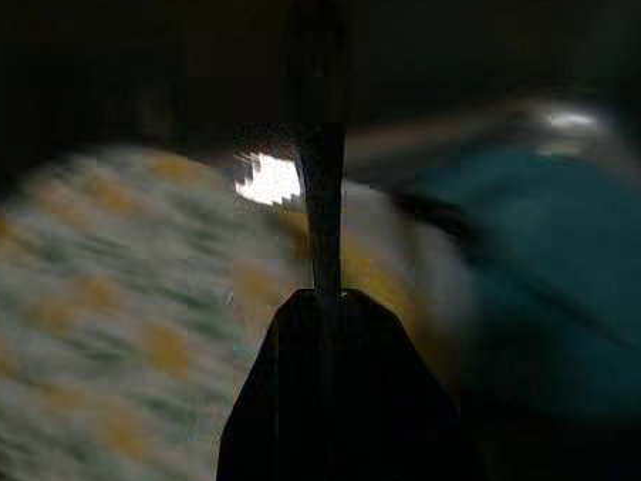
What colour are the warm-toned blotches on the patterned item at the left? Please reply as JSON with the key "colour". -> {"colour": "yellow-orange"}
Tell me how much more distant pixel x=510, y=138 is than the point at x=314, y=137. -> 33.0cm.
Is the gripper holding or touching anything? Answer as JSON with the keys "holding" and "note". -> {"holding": "unclear", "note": "the image is too dark and blurry to tell whether the gripper is holding or touching anything"}
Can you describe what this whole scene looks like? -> It is a dark, blurry close-up with a black gripper shape rising from the bottom centre. On the left is a pale surface with a yellow-orange and green pattern, and on the right is a rounded teal object. A bright white patch shows near the middle, and the background is mostly dark.
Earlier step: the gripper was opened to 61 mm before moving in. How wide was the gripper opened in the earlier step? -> 61 mm
